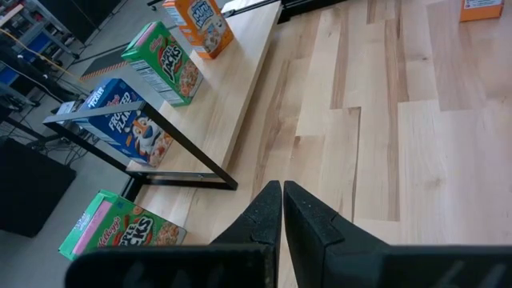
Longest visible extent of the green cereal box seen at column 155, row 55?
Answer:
123 mm
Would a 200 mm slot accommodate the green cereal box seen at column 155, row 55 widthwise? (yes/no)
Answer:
Yes
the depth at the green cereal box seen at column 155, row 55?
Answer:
394 mm
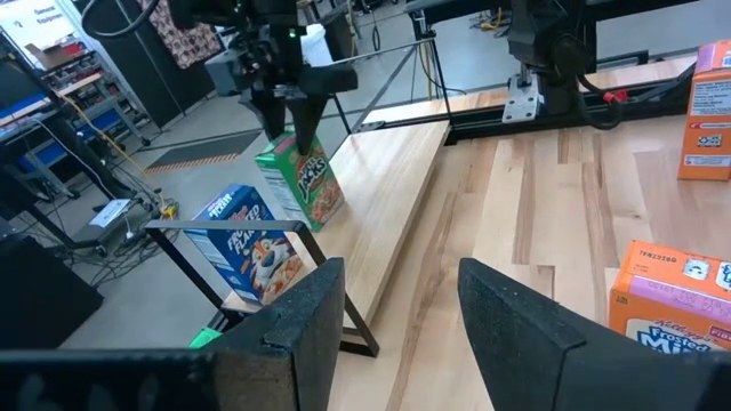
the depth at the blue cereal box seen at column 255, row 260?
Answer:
390 mm
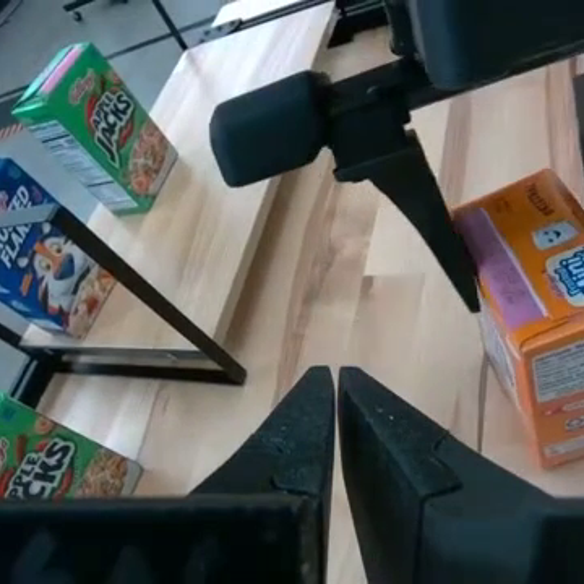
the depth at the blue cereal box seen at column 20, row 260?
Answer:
349 mm
